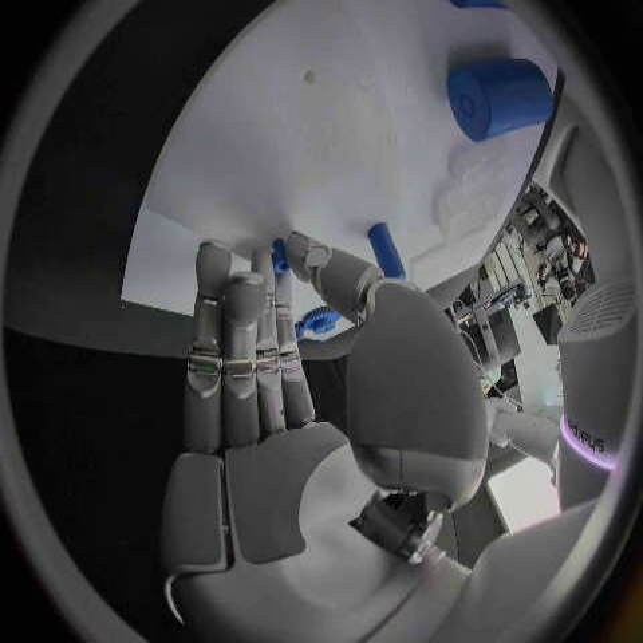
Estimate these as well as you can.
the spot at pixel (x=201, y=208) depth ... 8.1 centimeters
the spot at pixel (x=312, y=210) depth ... 10.9 centimeters
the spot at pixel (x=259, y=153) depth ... 6.9 centimeters
